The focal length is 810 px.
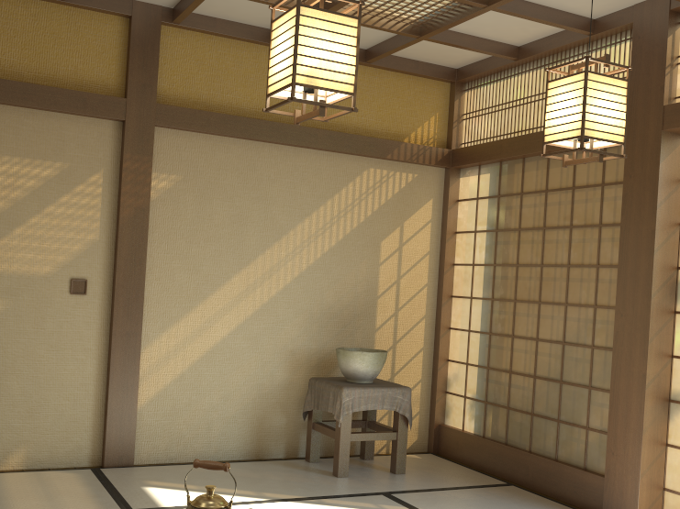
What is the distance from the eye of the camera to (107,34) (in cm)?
525

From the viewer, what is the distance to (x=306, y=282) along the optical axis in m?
5.87

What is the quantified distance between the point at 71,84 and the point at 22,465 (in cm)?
239

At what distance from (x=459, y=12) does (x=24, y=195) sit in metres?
2.88

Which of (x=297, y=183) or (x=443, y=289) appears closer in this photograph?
(x=297, y=183)

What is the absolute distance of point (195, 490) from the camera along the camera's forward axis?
15.5ft

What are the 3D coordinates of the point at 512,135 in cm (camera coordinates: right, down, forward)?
(123, -85, 585)

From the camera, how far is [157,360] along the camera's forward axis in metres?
5.38

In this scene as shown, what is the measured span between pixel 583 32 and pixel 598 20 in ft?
0.37

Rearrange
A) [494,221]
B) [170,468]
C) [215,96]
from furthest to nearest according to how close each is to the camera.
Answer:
[494,221]
[215,96]
[170,468]

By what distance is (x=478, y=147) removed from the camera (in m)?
6.05

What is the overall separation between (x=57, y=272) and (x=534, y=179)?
3.21m

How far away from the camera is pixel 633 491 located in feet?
14.7

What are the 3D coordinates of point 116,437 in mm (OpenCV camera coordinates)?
(-1436, 1171, 5178)

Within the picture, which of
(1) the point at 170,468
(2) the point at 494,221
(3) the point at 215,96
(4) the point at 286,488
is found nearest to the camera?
(4) the point at 286,488

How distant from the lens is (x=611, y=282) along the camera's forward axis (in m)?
4.89

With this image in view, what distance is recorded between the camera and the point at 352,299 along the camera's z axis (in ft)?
19.8

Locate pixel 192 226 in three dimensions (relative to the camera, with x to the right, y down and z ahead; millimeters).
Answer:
(-995, -184, 5494)

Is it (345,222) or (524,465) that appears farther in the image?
(345,222)

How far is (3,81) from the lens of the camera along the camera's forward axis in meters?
4.91

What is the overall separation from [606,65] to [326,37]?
117cm

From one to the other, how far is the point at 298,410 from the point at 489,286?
5.43 ft
